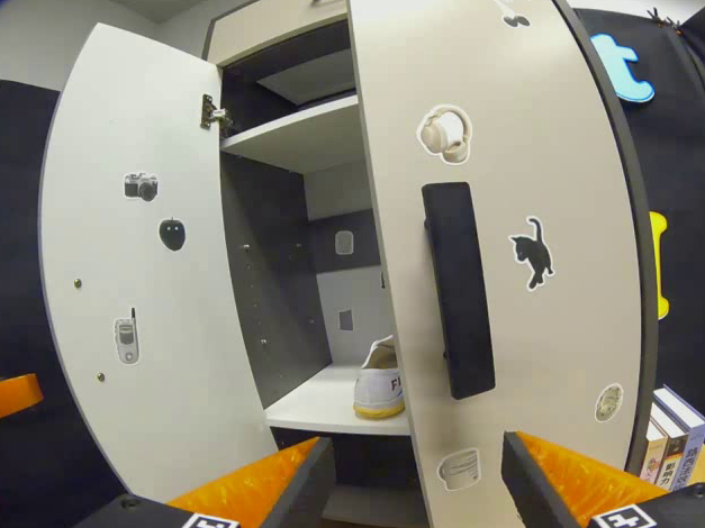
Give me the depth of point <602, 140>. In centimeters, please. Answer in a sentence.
The estimated depth of point <602, 140> from the camera is 27 cm.

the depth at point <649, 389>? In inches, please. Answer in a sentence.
The camera is separated from point <649, 389> by 10 in.

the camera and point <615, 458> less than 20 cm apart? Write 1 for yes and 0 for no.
0

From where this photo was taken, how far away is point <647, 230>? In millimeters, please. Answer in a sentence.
Along the camera's viewing axis, point <647, 230> is 268 mm out.

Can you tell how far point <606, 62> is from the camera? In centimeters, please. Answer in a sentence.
In camera coordinates, point <606, 62> has a depth of 66 cm.

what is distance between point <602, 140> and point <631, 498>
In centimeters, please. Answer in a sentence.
Point <602, 140> and point <631, 498> sit about 35 cm from each other.

